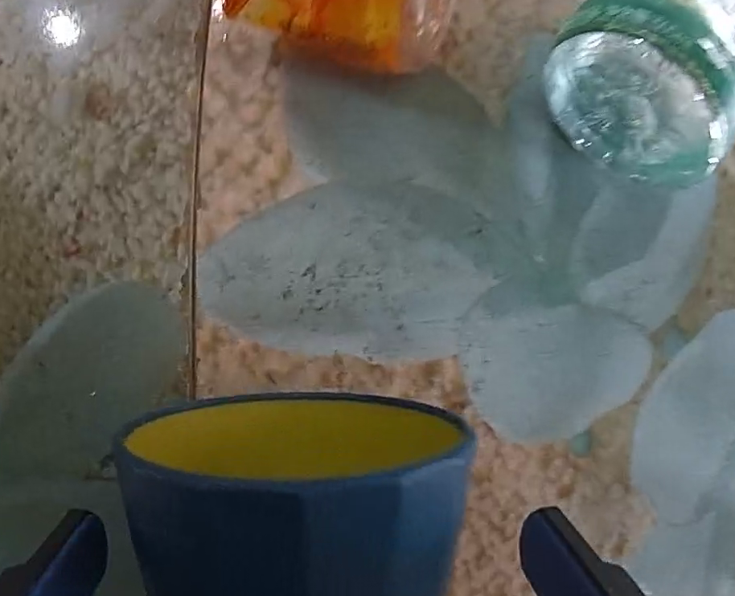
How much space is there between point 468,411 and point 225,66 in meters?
0.139

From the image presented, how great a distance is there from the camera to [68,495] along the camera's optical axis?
5.10 inches

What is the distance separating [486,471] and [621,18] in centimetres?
14.3

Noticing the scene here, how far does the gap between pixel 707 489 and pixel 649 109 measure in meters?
0.145

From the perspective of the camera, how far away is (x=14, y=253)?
0.449ft

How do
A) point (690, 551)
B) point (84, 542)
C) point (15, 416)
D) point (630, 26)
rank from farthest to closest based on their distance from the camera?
point (690, 551) → point (15, 416) → point (630, 26) → point (84, 542)

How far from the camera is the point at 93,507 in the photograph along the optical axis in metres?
0.130

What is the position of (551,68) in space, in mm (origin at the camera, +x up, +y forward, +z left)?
(75, 139, -60)

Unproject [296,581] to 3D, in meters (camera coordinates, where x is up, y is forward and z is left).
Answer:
(-0.042, 0.064, 0.010)

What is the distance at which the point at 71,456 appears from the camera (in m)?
0.131

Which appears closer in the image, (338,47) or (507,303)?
(338,47)

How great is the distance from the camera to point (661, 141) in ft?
0.419

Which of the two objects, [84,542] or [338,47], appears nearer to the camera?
[84,542]

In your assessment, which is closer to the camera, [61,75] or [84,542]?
[84,542]

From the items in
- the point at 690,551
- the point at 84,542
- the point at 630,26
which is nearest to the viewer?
the point at 84,542

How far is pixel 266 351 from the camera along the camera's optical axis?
0.467ft

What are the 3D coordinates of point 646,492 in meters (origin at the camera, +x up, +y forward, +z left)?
(-0.067, 0.151, -0.106)

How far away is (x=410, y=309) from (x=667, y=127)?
0.099 meters

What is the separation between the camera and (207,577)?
65 mm

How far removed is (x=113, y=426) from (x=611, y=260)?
17.4 centimetres

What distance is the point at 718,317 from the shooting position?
163 millimetres

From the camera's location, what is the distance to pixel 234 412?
4.86 inches

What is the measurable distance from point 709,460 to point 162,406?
0.205 meters
